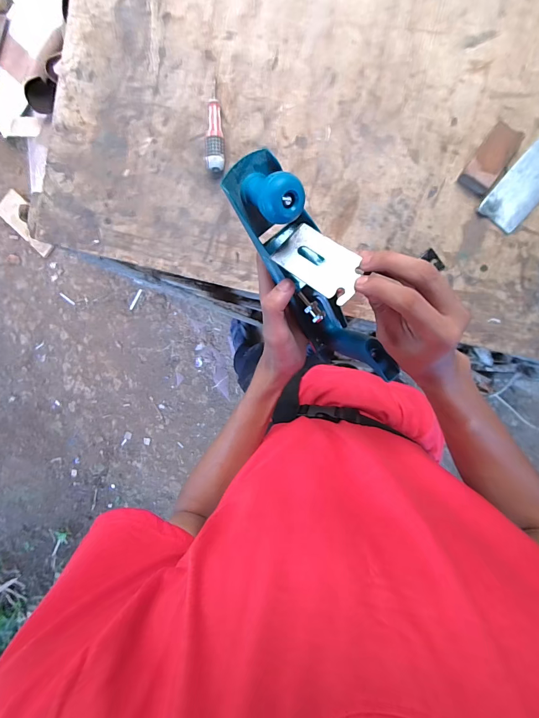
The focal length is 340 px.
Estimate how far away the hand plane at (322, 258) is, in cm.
31.0
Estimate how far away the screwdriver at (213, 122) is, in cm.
57.1
